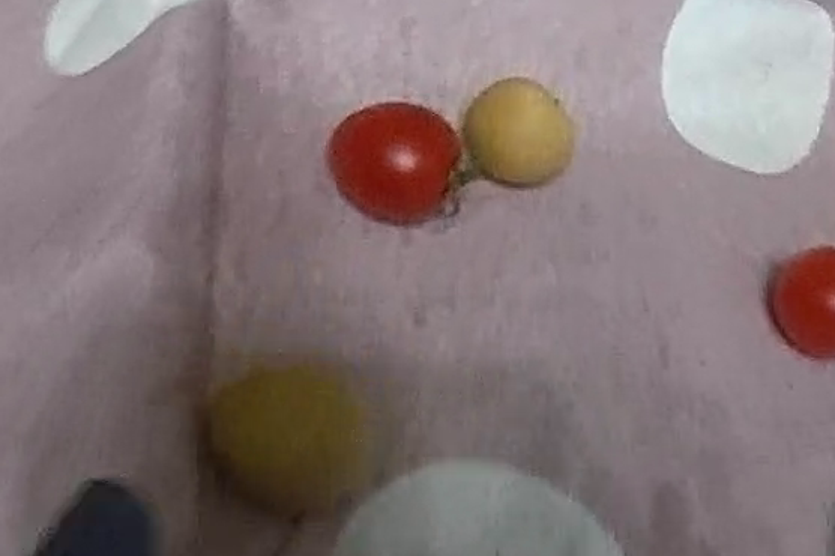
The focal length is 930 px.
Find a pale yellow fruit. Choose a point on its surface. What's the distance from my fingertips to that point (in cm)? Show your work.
Where the fingertips would meet: at (496, 471), depth ~ 13.1 cm
Pale yellow fruit: at (517, 129), depth ~ 22.5 cm
Ahead = object depth - fingertip depth = 22.5 - 13.1 = 9.4 cm
Right of the fingertips ~ 0.5 cm
Down from the fingertips ~ -5.9 cm
Total distance = sqrt(ahead**2 + right**2 + down**2) = sqrt(9.4**2 + 0.5**2 + (-5.9)**2) = 11.1 cm
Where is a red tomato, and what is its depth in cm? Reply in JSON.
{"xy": [825, 292], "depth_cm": 22.2}
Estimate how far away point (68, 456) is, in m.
0.127
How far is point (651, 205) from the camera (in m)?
0.251
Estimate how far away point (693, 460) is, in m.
0.201
